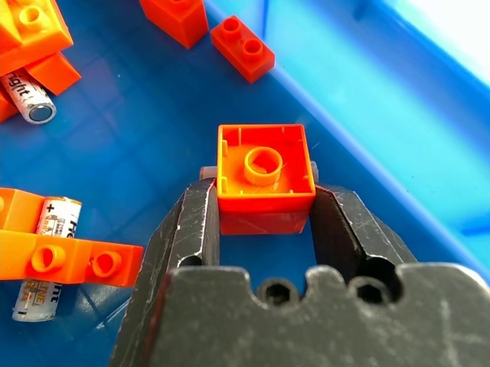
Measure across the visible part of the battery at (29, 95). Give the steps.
Real span: about 1.3 cm
Edge pixels: (15, 105), (41, 88)
Span in pixels = sqrt((41 - 15)^2 + (105 - 88)^2) = 31 px
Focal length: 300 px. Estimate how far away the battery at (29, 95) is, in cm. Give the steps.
Depth = focal length * real span / span in pixels = 300 * 1.3 / 31 = 12.6 cm
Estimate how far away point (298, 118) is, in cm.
13.1
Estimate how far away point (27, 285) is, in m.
0.109
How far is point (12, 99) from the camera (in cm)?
13.5
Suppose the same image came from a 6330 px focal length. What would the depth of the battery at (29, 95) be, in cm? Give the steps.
Depth = focal length * real span / span in pixels = 6330 * 1.3 / 31 = 265.5 cm
